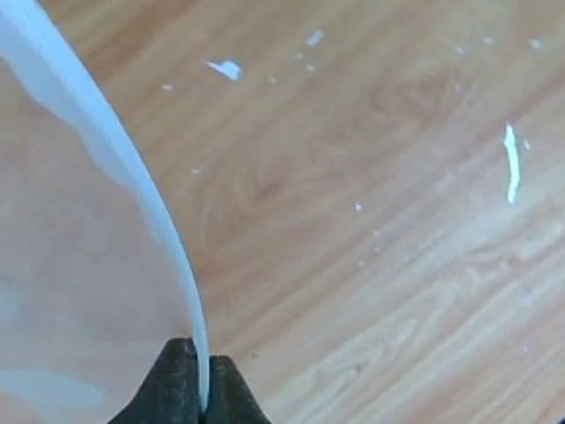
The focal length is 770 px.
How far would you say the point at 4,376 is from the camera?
34.1 cm

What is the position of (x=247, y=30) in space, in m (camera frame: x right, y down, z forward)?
(-0.017, -0.082, 0.353)

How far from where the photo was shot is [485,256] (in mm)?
364

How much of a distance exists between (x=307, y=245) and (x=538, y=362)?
0.401 ft

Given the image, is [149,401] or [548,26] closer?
[149,401]

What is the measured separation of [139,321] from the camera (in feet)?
1.133

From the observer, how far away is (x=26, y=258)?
34.1cm

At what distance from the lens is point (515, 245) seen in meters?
0.365

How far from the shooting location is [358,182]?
35.8 cm

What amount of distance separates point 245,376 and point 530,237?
5.79 inches

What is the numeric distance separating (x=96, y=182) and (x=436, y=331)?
0.563 ft

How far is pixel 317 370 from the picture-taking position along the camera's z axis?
35.6 cm

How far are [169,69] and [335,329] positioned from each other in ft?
0.465

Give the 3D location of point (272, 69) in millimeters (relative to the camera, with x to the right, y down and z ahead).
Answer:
(-5, -64, 354)

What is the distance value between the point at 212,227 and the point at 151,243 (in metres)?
0.029

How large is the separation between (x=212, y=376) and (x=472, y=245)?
0.859 feet

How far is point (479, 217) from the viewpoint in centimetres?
36.4

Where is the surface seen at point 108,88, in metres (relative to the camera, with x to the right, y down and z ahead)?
(-0.080, -0.056, 0.346)

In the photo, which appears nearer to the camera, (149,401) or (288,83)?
(149,401)

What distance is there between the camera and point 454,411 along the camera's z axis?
363mm

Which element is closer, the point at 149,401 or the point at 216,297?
the point at 149,401
